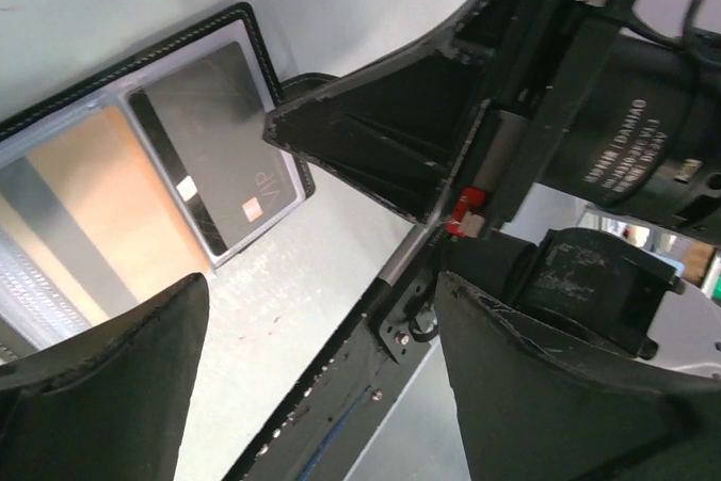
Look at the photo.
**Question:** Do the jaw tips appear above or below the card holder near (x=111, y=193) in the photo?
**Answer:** below

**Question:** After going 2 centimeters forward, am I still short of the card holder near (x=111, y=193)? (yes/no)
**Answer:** yes

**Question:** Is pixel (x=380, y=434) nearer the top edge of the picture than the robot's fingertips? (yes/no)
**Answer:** no

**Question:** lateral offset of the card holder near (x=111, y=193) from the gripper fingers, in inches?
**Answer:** left by 3.3 inches

